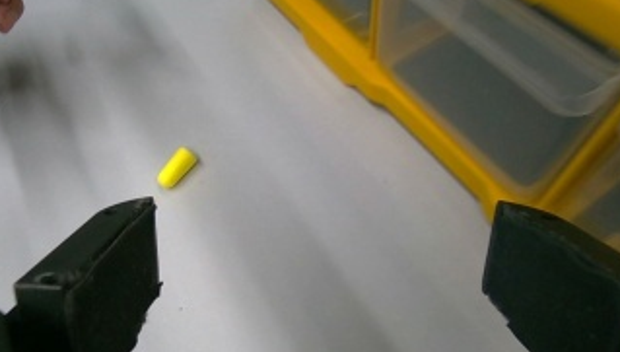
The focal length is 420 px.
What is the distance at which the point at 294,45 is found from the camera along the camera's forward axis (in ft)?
0.975

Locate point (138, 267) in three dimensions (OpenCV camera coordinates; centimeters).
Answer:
(-3.5, 1.8, 8.3)

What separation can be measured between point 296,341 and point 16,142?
23.2 cm

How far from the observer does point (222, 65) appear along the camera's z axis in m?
0.295

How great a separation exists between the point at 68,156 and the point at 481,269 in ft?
0.821

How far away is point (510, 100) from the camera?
0.170m

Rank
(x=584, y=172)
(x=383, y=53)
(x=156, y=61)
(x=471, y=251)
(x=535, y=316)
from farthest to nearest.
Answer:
(x=156, y=61) > (x=383, y=53) > (x=471, y=251) > (x=584, y=172) > (x=535, y=316)

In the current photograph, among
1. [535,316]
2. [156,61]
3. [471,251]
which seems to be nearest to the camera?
[535,316]

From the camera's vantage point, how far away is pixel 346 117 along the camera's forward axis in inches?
10.19

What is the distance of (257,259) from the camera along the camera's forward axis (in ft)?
0.705

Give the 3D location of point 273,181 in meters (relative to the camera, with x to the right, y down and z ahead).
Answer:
(-0.021, 0.003, 0.240)

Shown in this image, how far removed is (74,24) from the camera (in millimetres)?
338

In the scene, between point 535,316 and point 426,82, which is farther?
point 426,82

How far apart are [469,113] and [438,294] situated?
8.4 centimetres

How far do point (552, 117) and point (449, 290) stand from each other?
8.8cm

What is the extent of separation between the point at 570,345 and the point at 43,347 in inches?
3.42

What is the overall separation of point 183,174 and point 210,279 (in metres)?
0.066

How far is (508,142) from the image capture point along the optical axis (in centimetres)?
18.2

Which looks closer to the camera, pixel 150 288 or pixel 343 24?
pixel 150 288

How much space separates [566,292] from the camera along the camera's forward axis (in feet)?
0.252

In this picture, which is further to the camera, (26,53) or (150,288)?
(26,53)

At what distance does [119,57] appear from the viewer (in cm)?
31.0

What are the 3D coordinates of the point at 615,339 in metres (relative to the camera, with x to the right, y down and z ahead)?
(0.047, 0.025, 0.067)
